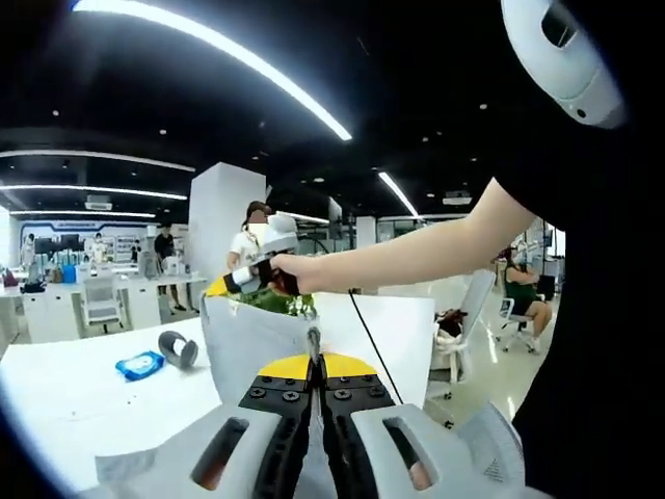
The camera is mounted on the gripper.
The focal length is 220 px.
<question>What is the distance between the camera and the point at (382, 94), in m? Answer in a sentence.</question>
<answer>The camera sees the point at (382, 94) at a depth of 2.03 m.</answer>
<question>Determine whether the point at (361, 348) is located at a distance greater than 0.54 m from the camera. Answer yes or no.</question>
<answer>Yes.</answer>
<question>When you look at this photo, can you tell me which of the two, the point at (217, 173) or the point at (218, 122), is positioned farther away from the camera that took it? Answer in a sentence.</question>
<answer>Of the pair the point at (217, 173) and the point at (218, 122), the one farther out is the point at (217, 173).</answer>
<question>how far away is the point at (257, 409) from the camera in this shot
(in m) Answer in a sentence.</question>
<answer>By my estimate, the point at (257, 409) is 0.06 m from the camera.</answer>
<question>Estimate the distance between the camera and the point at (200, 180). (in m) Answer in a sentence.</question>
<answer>From the lens, the point at (200, 180) is about 3.48 m away.</answer>
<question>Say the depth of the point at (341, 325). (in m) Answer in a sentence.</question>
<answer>The camera is separated from the point at (341, 325) by 1.06 m.</answer>
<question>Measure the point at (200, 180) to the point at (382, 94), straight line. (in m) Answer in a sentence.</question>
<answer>From the point at (200, 180) to the point at (382, 94) it is 3.38 m.</answer>
